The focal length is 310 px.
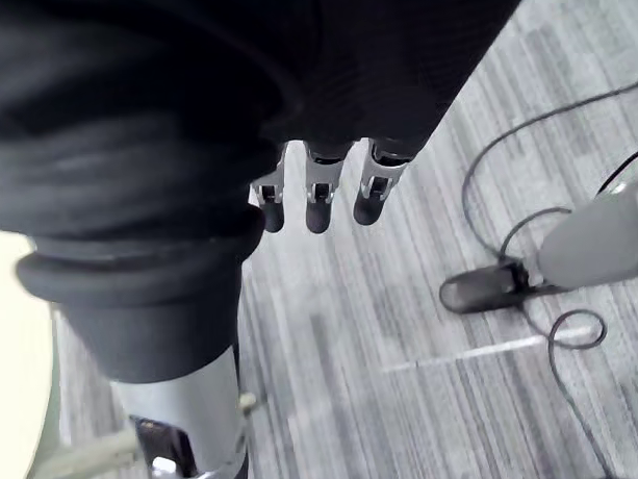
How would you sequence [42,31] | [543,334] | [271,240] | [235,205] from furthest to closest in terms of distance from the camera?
1. [271,240]
2. [543,334]
3. [235,205]
4. [42,31]

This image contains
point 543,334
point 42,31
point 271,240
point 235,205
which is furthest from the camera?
point 271,240

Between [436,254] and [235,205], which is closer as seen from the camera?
[235,205]

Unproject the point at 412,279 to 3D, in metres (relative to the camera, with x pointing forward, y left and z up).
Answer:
(0.608, -0.178, -0.078)

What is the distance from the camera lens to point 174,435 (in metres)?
0.061

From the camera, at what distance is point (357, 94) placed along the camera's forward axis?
6.5cm

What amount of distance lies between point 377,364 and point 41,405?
1.624ft

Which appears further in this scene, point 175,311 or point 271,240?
point 271,240

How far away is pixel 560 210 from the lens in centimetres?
54.7

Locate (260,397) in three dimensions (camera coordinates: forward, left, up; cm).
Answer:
(66.7, 12.5, -34.0)

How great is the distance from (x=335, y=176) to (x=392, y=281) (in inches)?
19.47

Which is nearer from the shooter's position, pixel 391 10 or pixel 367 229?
pixel 391 10

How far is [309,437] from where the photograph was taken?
0.614 m

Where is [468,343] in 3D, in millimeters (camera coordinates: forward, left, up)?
(558, -262, -183)

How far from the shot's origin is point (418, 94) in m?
0.070

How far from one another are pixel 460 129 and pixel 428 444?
1.918 ft

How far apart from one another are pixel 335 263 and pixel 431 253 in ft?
0.614

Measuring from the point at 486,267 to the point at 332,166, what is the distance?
1.669 feet

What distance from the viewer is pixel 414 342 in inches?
23.06

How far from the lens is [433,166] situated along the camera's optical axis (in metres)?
0.637

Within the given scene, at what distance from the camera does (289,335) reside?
0.665m

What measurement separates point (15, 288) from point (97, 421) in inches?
29.69

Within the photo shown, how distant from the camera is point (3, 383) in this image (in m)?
0.287
